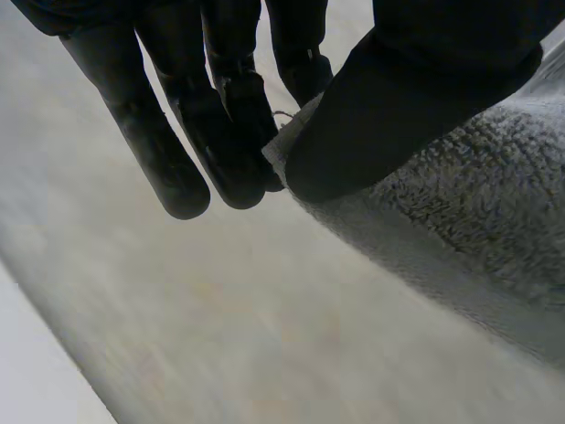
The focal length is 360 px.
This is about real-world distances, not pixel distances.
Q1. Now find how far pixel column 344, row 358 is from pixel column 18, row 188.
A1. 52.7 centimeters

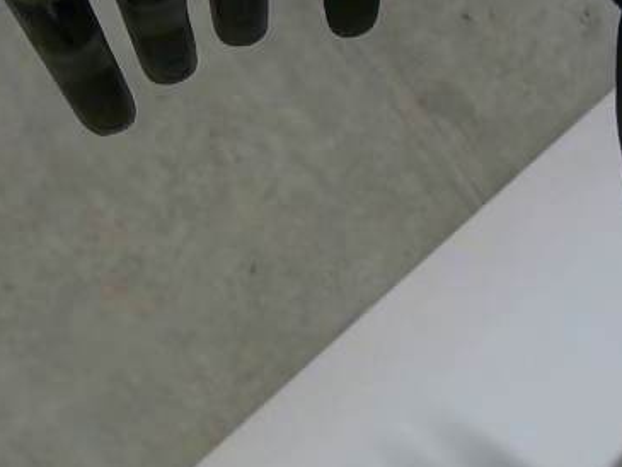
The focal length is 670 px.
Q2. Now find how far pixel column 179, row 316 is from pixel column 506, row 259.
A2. 28.4 centimeters

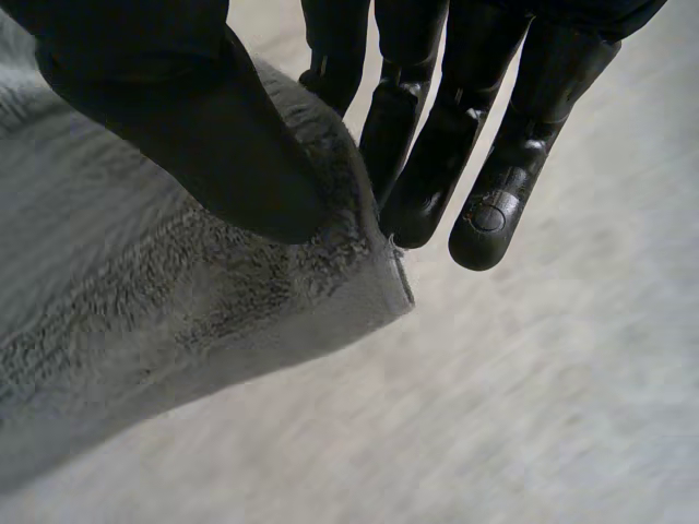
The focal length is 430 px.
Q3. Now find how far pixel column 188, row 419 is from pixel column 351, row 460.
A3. 21.1 centimeters

